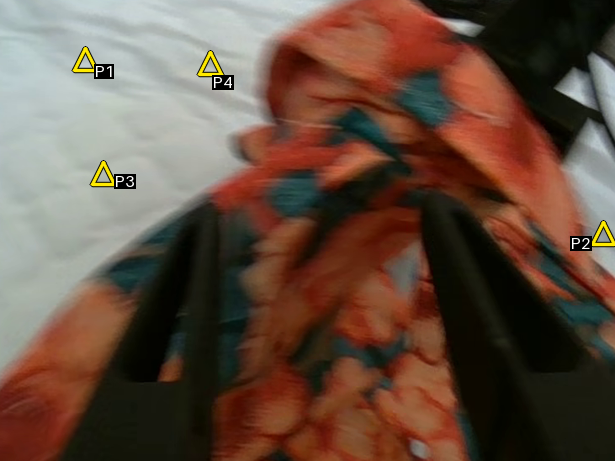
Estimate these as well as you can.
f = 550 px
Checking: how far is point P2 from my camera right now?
22.9 inches.
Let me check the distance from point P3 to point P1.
5.6 inches.
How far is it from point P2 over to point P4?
17.6 inches.
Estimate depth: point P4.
23.0 inches.
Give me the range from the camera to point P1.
22.2 inches.
